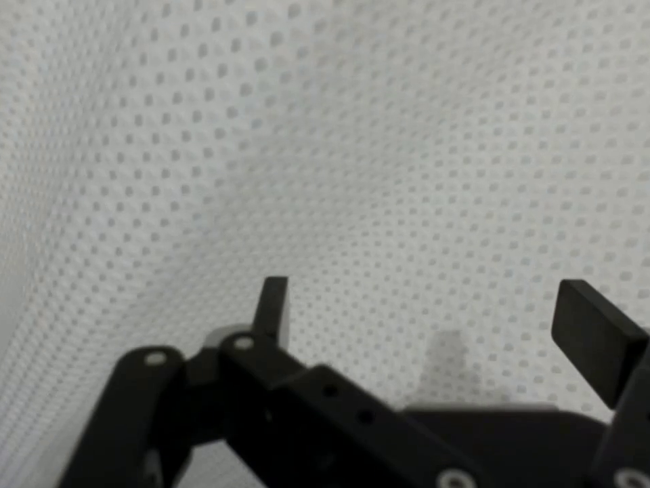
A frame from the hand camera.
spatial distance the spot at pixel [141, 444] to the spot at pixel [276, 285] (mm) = 70
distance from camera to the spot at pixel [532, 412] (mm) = 94
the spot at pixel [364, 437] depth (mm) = 80
